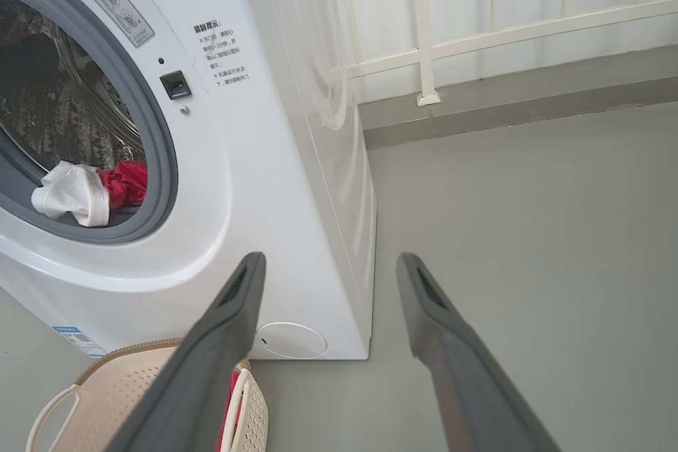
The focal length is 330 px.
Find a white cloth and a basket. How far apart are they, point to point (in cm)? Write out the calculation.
White cloth: pixel (73, 192), depth ≈ 45.4 cm
Basket: pixel (109, 388), depth ≈ 53.4 cm
Offset in the image plane ≈ 30.7 cm
Depth offset = 53.4 − 45.4 = 8.0 cm
Total distance = √(offset in the image plane² + depth offset²) = √(30.7² + 8.0²) = 31.7 cm
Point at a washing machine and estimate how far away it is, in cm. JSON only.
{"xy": [231, 130], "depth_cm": 30.0}
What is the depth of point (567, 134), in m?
0.903
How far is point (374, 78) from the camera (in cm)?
120.0
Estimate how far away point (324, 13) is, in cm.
46.6
